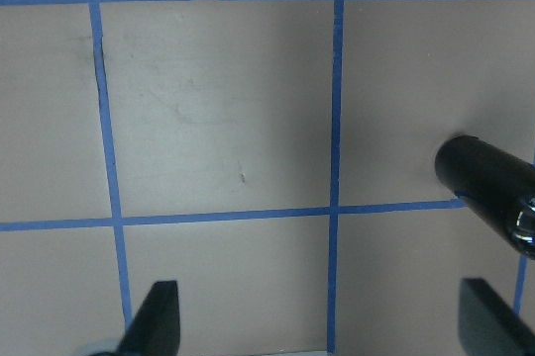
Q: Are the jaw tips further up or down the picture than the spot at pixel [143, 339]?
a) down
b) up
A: b) up
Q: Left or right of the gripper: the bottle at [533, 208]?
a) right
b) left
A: a) right
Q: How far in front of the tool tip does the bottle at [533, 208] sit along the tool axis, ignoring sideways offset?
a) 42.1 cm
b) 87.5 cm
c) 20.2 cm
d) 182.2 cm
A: c) 20.2 cm
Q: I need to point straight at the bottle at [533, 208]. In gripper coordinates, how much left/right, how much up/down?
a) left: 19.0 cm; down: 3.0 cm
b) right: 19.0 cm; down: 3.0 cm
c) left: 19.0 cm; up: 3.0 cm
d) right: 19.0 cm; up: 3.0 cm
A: b) right: 19.0 cm; down: 3.0 cm
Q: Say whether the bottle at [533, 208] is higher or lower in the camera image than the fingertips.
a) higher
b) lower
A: a) higher
